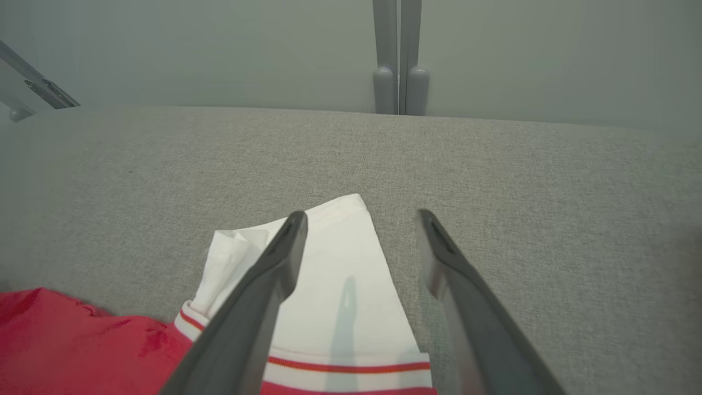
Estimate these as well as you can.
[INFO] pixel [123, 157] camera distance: 28.7 centimeters
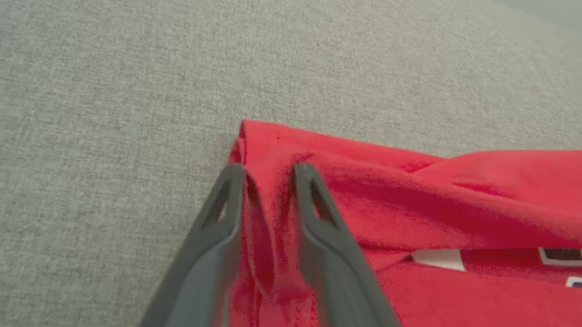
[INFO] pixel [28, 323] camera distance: 9.5 centimeters
